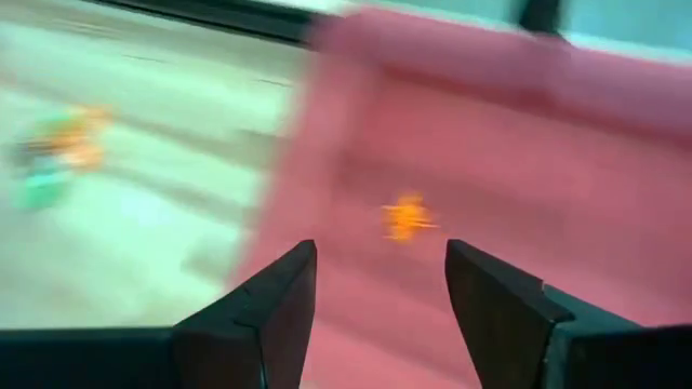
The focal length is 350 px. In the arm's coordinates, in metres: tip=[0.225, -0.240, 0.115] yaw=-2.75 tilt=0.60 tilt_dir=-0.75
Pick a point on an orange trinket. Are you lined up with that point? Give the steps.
Orange trinket: at (408, 217)
Where the gripper would land if it went straight down: (420, 256)
Offset right in the image ≈ -0.008 m
Offset up in the image ≈ 0.024 m
Image right, in the arm's axes = (cos(yaw), sin(yaw)) = (cos(-2.75), sin(-2.75)) = (-0.924, -0.382)
Image up, in the arm's axes = (-sin(yaw), cos(yaw)) = (0.382, -0.924)
Move = offset right · image right + offset up · image up = -0.008 · (-0.924, -0.382) + 0.024 · (0.382, -0.924) = (0.017, -0.019) m
Target = tip + move = (0.225, -0.240) + (0.017, -0.019) = (0.242, -0.259) m
Length of the move = √(0.017² + (-0.019)²) = 0.025 m
Lined up (within 0.02 m)? 0.025 ≥ 0.02, so no
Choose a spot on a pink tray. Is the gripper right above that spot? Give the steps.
Pink tray: at (606, 141)
Where the gripper would land if it went straight down: (420, 256)
Offset right in the image ≈ 0.107 m
Offset up in the image ≈ 0.065 m
Image right, in the arm's axes = (cos(yaw), sin(yaw)) = (cos(-2.75), sin(-2.75)) = (-0.924, -0.382)
Image up, in the arm's axes = (-sin(yaw), cos(yaw)) = (0.382, -0.924)
Move = offset right · image right + offset up · image up = 0.107 · (-0.924, -0.382) + 0.065 · (0.382, -0.924) = (-0.074, -0.101) m
Target = tip + move = (0.225, -0.240) + (-0.074, -0.101) = (0.151, -0.341) m
Length of the move = √((-0.074)² + (-0.101)²) = 0.125 m
Lined up (within 0.02 m)? 0.125 ≥ 0.02, so no
